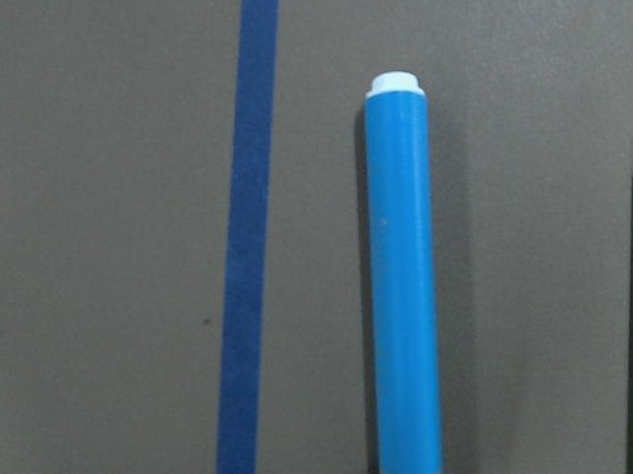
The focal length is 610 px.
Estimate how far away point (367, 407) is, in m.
0.156
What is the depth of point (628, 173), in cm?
16.3
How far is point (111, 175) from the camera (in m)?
0.161
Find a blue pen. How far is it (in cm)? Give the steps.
Location: (396, 105)
Opposite edges: (373, 295), (433, 292)
Span in pixels = sqrt((433 - 373)**2 + (295 - 292)**2) = 60 px
Physical span ~ 1.4 cm
Depth = focal length * physical span / span in pixels = 610 * 1.4 / 60 = 14.2 cm
